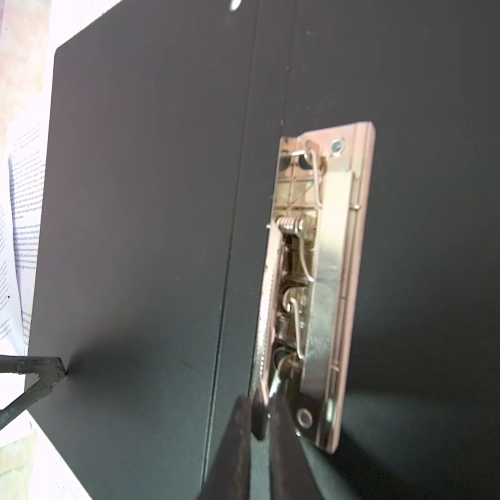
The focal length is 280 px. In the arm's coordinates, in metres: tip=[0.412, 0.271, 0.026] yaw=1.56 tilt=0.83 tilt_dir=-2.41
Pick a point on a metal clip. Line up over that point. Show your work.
Metal clip: at (309, 282)
Where the gripper would land: (274, 399)
Error right in the image ≈ 0.018 m
Error up in the image ≈ 0.039 m
Image right, in the arm's axes = (cos(yaw), sin(yaw)) = (cos(1.56), sin(1.56)) = (0.011, 1.000)
Image up, in the arm's axes = (-sin(yaw), cos(yaw)) = (-1.000, 0.011)
Move = error right × image right + error up × image up = 0.018 × (0.011, 1.000) + 0.039 × (-1.000, 0.011) = (-0.039, 0.018) m
New position = tip + move = (0.412, 0.271) + (-0.039, 0.018) = (0.373, 0.289) m
Length of the move = √((-0.039)² + 0.018²) = 0.043 m
Already lined up (within 0.02 m)? 0.043 ≥ 0.02, so no
